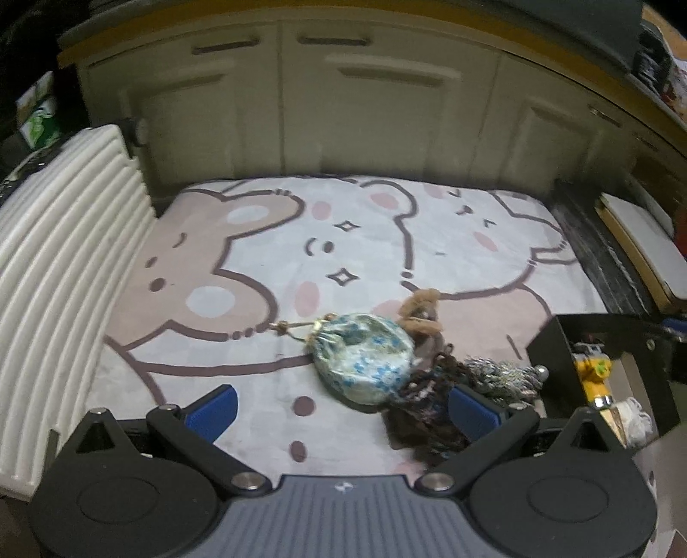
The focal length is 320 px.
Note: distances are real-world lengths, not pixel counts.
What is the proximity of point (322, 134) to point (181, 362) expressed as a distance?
0.466m

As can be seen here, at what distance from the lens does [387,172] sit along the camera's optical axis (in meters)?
0.613

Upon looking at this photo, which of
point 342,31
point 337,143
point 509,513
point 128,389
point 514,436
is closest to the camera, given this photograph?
point 509,513

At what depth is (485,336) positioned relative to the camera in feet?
1.206

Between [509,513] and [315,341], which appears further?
[315,341]

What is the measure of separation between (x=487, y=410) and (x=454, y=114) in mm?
595

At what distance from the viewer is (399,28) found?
0.384 meters

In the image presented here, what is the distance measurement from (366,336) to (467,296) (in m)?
0.188

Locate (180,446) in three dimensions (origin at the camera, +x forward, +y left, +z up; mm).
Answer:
(63, 42, -39)

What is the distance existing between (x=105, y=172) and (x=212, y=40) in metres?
0.277

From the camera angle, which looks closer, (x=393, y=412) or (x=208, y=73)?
(x=393, y=412)

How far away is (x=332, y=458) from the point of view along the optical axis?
239mm

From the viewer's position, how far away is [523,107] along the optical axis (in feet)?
1.584

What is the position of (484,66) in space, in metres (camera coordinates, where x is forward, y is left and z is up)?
(0.430, -0.256, 0.422)

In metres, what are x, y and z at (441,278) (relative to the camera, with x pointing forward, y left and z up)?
(0.432, -0.133, 0.020)

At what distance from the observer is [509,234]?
0.532 meters

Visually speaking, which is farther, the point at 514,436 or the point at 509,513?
the point at 514,436

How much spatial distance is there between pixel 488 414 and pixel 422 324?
22.1cm

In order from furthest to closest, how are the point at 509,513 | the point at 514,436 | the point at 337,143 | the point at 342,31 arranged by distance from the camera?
the point at 337,143, the point at 342,31, the point at 514,436, the point at 509,513

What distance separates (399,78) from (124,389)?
61.4 centimetres

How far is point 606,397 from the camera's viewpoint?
0.250m

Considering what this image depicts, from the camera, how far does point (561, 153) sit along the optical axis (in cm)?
55.0

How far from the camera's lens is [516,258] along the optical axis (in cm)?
48.6
